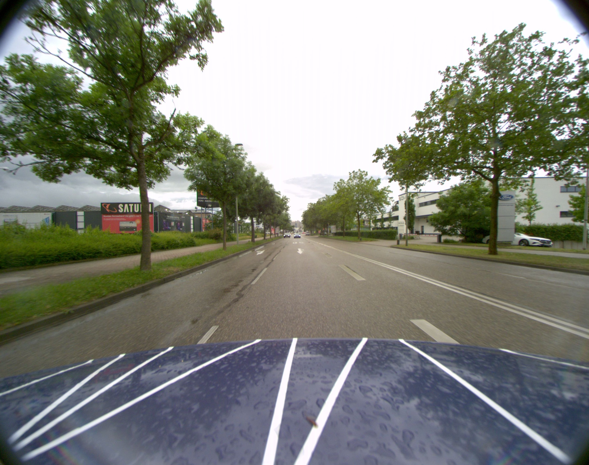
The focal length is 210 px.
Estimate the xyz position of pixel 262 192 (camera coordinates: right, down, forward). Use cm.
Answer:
(-418, -536, 2609)

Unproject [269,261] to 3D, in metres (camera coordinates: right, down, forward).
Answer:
(-1.55, 1.60, 12.38)

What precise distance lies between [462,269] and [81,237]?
892 inches

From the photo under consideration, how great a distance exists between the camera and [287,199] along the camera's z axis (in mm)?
37755

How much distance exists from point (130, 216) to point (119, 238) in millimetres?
20743

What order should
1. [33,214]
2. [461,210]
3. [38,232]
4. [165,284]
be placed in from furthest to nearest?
[33,214]
[461,210]
[38,232]
[165,284]

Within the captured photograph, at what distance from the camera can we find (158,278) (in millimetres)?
7396

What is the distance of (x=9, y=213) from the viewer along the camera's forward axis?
30526mm

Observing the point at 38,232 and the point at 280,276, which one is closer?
the point at 280,276

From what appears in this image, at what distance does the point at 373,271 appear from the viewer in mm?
8450

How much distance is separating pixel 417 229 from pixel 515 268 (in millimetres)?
45814

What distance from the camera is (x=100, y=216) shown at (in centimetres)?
3124

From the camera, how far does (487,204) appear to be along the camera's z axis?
20.6 meters

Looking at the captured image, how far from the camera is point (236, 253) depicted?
16.4 m

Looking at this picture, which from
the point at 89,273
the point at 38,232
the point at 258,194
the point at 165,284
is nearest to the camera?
the point at 165,284

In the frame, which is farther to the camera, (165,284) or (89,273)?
(89,273)

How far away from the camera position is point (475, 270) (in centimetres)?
872

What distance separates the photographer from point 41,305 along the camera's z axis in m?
4.43

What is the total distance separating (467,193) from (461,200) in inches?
64.5

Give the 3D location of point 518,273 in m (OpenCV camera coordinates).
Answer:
(8.83, 1.54, 8.19)

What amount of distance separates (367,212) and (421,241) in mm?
9239

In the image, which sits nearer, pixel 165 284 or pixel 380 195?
pixel 165 284

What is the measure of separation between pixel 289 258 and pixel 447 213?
1873 cm
